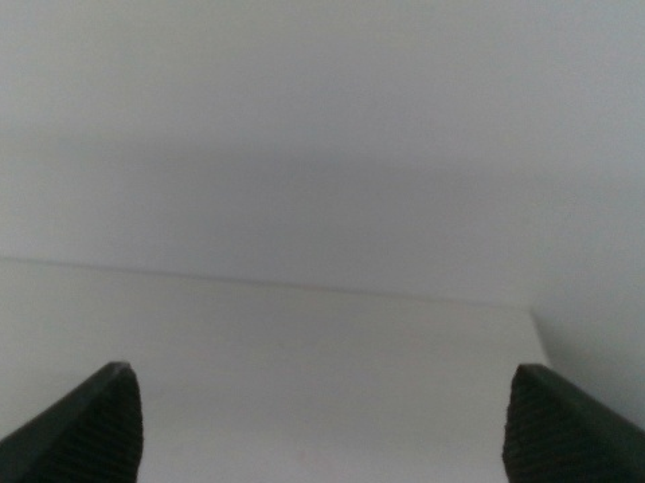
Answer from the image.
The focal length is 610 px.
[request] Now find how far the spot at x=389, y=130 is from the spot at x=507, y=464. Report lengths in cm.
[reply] 48.0 cm.
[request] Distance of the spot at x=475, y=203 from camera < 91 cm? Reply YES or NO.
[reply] YES.
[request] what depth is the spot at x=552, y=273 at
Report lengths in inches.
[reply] 25.6 in.
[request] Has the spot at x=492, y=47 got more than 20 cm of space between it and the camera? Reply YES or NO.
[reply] YES.
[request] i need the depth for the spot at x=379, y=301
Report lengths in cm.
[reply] 66.3 cm.
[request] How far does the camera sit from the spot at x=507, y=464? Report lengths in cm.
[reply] 12.2 cm.
